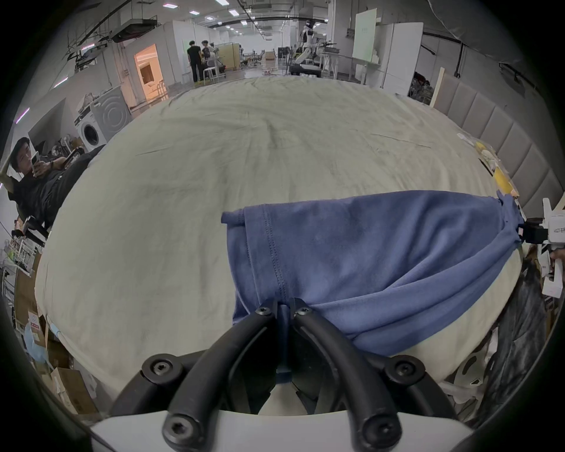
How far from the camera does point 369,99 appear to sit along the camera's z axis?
0.436 meters

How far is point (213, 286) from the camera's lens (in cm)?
12.5

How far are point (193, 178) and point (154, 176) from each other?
0.083 meters

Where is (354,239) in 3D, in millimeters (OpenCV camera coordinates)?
(63, 11, 137)

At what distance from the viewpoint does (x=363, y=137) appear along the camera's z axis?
9.98 inches

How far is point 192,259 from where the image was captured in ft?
0.445

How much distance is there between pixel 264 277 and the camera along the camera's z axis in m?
0.117

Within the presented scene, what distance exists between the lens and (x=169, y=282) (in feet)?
0.405

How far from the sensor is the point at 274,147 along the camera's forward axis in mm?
223

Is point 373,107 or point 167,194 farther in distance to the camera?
point 373,107

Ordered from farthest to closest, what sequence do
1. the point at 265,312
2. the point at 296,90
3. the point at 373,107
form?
1. the point at 296,90
2. the point at 373,107
3. the point at 265,312

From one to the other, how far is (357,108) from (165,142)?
0.479 metres

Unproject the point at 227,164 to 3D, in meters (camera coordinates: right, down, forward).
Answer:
(-0.073, -0.082, 0.204)

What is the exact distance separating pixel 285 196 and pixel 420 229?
14.9 centimetres

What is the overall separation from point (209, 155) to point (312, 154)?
0.491 ft

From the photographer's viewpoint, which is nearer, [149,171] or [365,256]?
[365,256]

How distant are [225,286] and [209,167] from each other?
0.520ft

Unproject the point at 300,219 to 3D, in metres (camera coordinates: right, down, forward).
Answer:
(0.015, -0.006, 0.141)

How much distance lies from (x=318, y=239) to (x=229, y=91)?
0.640m

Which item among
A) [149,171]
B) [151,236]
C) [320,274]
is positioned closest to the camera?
[320,274]

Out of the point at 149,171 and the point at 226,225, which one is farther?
the point at 149,171

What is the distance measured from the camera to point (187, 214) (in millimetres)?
162

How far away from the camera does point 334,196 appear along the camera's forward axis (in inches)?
6.84
